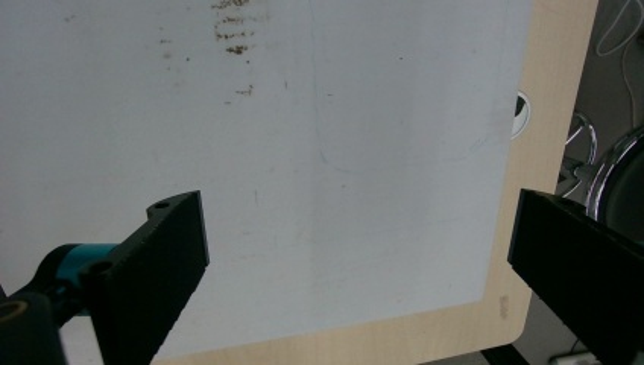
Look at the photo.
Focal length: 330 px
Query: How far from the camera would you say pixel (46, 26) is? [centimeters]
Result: About 23.2 cm
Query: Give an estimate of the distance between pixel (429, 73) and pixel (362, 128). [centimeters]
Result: About 7.8 cm
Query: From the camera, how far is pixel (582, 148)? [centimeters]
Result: About 111.7 cm
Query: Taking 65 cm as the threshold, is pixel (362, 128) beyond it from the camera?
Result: No
